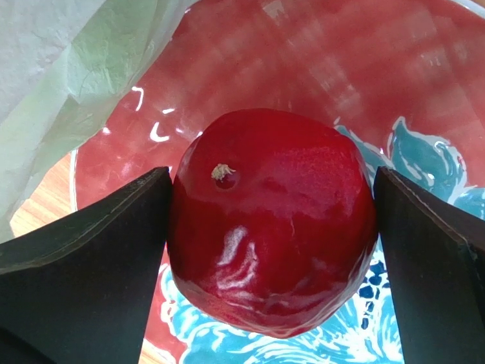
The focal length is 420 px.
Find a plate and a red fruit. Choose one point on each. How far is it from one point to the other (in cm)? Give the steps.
Plate: at (447, 83), depth ≈ 15.2 cm
Red fruit: at (276, 253), depth ≈ 11.5 cm
Difference in the image plane ≈ 8.1 cm
Depth difference = 15.2 − 11.5 = 3.7 cm
Distance = √(difference in the image plane² + depth difference²) = √(8.1² + 3.7²) = 8.9 cm
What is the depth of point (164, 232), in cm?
13.9
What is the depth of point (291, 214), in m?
0.117
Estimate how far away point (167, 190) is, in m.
0.142
